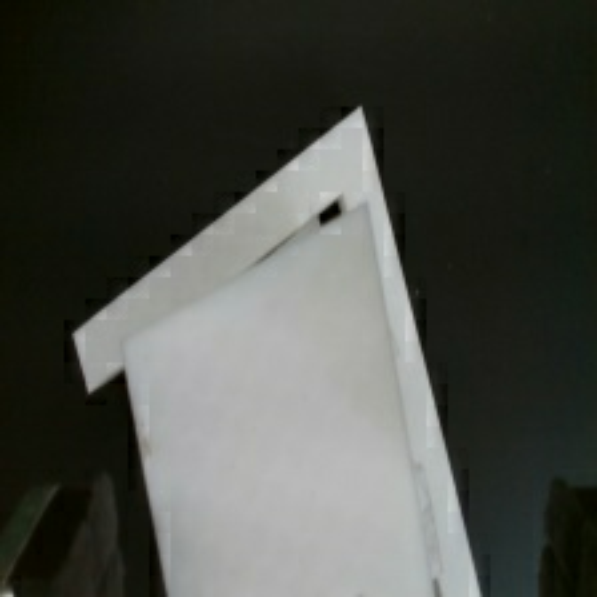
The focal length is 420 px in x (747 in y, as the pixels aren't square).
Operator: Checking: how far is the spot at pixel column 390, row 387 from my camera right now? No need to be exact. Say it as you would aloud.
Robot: Nine centimetres.
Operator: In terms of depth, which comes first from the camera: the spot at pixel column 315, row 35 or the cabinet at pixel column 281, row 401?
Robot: The cabinet at pixel column 281, row 401.
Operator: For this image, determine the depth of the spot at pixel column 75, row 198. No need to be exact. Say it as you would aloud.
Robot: Twenty-five centimetres.
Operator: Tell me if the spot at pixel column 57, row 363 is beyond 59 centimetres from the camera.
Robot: No.
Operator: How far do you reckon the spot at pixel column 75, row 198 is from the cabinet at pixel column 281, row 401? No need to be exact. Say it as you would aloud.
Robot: Twenty-one centimetres.
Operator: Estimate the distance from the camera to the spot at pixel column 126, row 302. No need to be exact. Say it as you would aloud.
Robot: Twenty-three centimetres.
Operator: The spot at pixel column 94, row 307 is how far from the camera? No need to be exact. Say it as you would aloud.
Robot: Twenty-six centimetres.
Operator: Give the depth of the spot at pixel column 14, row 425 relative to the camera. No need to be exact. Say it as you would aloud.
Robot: Twenty-six centimetres.
